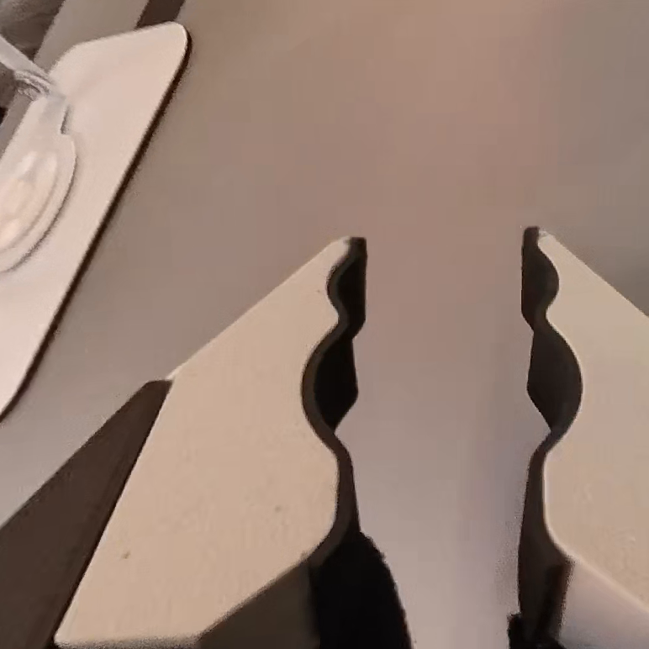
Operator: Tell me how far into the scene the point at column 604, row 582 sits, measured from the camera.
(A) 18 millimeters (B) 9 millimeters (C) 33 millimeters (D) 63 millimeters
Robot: (D) 63 millimeters
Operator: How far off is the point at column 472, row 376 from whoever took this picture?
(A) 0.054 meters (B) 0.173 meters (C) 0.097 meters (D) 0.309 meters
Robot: (B) 0.173 meters
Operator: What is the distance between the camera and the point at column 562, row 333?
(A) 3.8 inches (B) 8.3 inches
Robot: (A) 3.8 inches
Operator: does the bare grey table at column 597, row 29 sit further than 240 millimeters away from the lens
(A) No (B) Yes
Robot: (A) No
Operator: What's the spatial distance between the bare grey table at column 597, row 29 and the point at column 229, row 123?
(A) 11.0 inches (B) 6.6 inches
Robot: (B) 6.6 inches
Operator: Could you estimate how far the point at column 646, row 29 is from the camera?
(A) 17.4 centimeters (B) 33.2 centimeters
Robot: (A) 17.4 centimeters
